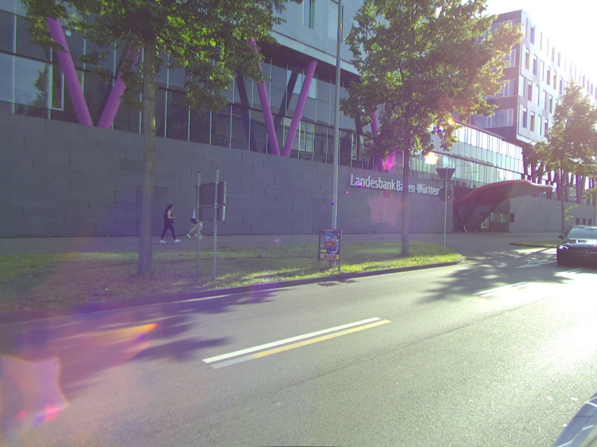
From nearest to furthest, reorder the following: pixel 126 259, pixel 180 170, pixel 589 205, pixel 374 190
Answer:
pixel 126 259
pixel 180 170
pixel 374 190
pixel 589 205

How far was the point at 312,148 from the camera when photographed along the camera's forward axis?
89.4 ft

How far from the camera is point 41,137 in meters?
15.7

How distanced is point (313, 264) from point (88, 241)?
9767 mm

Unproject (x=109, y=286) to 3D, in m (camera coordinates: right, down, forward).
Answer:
(-3.70, 1.19, 7.32)

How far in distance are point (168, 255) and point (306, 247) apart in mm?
5921

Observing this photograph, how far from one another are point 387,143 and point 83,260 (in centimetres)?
1073

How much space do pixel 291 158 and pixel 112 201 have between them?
11107 mm

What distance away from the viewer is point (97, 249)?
1276cm

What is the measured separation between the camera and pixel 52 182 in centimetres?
1602

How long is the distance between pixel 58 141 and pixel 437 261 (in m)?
16.3

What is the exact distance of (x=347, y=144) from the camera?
29.5 metres

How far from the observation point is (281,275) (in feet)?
30.3

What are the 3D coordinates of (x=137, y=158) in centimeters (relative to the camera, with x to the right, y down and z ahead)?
(-791, -306, 1819)

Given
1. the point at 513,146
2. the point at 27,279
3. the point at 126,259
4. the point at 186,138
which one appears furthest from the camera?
the point at 513,146

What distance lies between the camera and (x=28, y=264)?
30.7 ft

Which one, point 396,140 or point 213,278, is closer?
point 213,278

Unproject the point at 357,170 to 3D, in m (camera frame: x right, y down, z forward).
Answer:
(4.48, -3.86, 28.10)

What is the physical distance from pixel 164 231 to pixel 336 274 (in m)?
9.24

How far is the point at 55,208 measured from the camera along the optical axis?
635 inches

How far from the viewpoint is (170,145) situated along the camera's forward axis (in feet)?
62.9

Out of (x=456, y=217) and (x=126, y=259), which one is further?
(x=456, y=217)
